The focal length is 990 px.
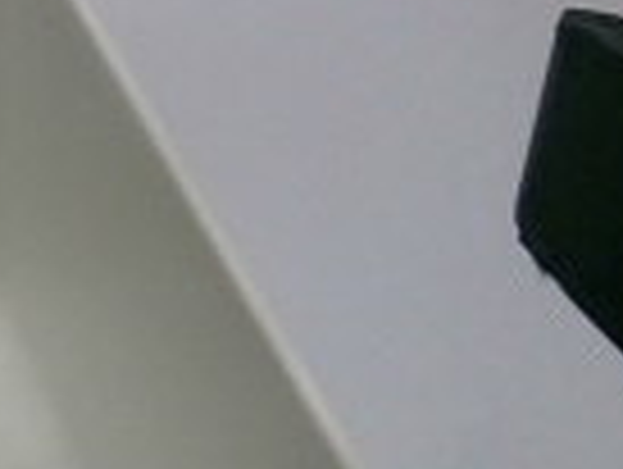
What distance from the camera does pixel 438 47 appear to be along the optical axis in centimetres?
34.2

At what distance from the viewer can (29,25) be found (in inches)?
6.87

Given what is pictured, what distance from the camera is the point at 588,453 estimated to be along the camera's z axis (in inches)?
11.35

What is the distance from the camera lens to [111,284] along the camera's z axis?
0.181 meters

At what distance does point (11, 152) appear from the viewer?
19.7 centimetres

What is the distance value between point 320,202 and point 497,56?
3.90 inches

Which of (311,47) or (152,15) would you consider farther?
(311,47)

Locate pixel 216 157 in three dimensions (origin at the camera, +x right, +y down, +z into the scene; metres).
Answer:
(-0.027, -0.022, 0.280)

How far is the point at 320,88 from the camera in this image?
310 mm

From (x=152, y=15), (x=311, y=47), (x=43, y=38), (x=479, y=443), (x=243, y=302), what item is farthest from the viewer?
(x=311, y=47)

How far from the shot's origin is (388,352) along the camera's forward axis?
0.275m

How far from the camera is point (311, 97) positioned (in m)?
0.307

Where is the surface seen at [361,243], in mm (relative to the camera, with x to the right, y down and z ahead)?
(12, 2, 288)

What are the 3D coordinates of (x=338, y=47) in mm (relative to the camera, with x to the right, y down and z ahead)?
(8, -59, 322)

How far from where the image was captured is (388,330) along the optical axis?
0.278 meters

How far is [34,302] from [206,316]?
70 mm

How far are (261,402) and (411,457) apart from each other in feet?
0.378

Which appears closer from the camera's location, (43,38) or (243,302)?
(243,302)

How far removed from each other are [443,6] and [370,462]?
6.55 inches

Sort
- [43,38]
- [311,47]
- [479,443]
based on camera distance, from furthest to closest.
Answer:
[311,47] → [479,443] → [43,38]

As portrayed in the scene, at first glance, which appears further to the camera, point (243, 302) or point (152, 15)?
point (152, 15)

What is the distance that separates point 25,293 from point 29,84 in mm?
55

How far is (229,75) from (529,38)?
119mm
